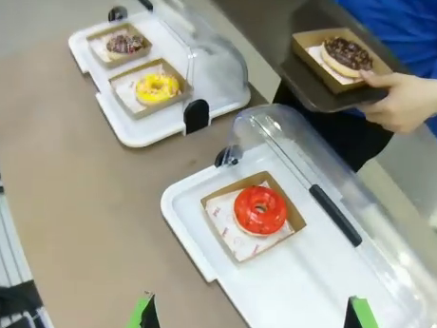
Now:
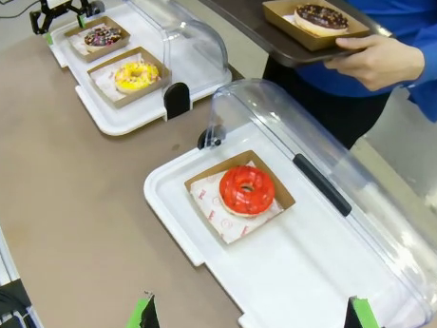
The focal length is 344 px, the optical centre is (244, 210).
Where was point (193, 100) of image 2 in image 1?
[211, 116]
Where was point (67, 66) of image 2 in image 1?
[89, 71]
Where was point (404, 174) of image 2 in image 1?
[409, 193]
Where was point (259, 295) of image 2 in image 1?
[267, 312]
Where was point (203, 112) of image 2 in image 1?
[222, 130]
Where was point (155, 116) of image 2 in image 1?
[174, 130]
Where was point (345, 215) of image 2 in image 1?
[355, 245]
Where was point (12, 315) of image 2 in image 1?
[22, 315]
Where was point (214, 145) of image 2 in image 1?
[230, 164]
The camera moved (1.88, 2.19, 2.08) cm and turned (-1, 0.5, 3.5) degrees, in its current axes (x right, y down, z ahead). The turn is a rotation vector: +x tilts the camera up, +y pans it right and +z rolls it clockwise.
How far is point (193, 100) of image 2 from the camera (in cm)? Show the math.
In image 1: (211, 116)
Lens distortion: too large to triangulate
Estimated depth ~ 66.7 cm
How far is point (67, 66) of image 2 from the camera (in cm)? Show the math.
In image 1: (89, 71)
Lens distortion: too large to triangulate
Estimated depth ~ 67.0 cm
